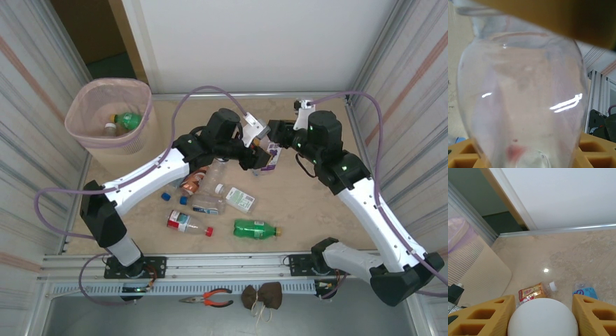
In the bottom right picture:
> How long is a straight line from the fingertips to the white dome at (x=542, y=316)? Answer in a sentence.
Measured at the fingertips, my distance to the white dome at (x=542, y=316) is 0.017 metres.
